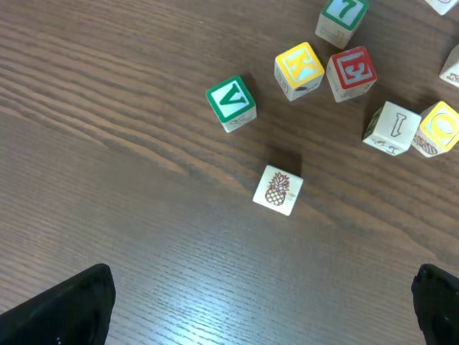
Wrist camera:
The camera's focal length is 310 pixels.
Do you know how wide the pineapple cube at pixel column 278, row 190 is?
[1] 5.9 centimeters
[2] 2.9 centimeters
[3] 0.7 centimeters
[4] 1.5 centimeters
2
